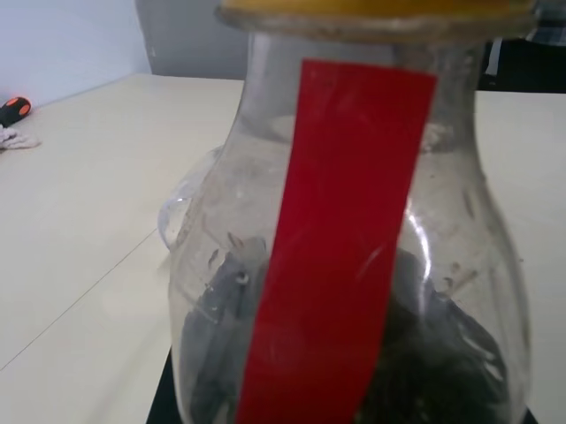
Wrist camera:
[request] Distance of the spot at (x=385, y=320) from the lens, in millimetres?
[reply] 79 mm
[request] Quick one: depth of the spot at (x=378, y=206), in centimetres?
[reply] 11.7 cm
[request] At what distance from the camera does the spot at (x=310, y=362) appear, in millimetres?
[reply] 67 mm
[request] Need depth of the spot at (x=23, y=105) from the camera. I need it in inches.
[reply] 21.6 in
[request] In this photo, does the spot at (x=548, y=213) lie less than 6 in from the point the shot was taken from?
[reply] no
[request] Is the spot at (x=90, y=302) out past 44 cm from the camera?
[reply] no
